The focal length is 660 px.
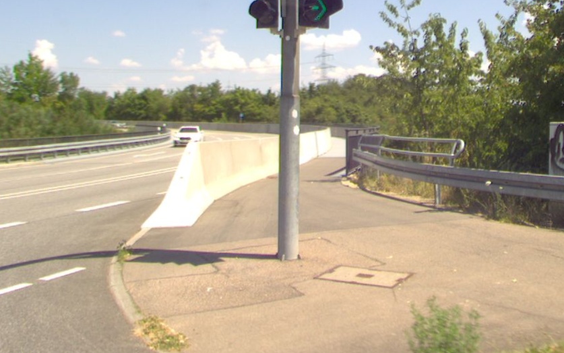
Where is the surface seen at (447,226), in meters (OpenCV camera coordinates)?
(2.18, 0.63, 8.61)

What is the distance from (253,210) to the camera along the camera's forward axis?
1116cm

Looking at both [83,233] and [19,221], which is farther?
[19,221]

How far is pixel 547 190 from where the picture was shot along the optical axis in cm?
861

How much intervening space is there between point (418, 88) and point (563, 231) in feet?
29.6

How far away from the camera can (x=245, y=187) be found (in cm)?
1597

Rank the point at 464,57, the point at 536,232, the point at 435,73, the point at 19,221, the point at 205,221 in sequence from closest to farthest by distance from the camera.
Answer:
the point at 536,232 → the point at 205,221 → the point at 19,221 → the point at 464,57 → the point at 435,73

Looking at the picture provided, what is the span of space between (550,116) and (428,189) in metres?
3.36

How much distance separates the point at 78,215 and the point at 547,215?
7.60 meters

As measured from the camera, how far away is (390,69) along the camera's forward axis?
17.3 m

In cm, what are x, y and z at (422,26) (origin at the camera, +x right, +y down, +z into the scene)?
(364, -368, 1649)

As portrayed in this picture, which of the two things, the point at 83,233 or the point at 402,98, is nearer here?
the point at 83,233

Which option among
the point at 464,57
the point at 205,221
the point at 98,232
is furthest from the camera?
the point at 464,57

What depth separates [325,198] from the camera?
495 inches

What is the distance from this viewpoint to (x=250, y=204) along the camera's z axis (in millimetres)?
11918

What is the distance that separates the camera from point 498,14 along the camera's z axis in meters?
15.5

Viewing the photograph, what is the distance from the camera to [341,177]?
18303 millimetres

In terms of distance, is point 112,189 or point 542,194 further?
point 112,189

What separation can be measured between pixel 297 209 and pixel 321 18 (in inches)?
76.2

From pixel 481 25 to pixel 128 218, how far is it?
33.5 ft

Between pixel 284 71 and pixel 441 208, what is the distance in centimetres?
468

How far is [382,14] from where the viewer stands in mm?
16657

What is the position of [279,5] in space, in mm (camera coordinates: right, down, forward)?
(-11, -1686, 6699)
